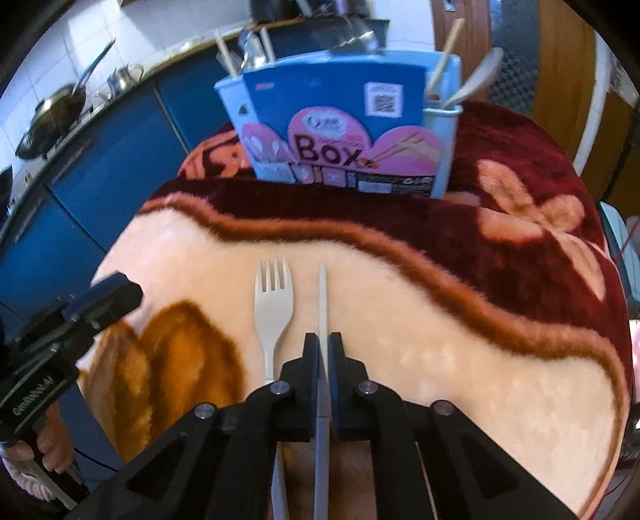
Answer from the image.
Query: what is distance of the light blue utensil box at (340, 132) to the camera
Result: 14.1 centimetres.
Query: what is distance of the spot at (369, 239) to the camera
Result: 16.0 centimetres.
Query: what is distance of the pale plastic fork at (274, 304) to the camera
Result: 14.5 centimetres.
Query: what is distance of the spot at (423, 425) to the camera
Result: 6.5 centimetres.
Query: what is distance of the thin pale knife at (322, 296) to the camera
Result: 14.1 centimetres.
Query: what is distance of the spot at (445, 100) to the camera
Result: 13.9 centimetres.
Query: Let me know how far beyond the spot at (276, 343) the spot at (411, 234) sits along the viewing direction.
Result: 2.7 centimetres.
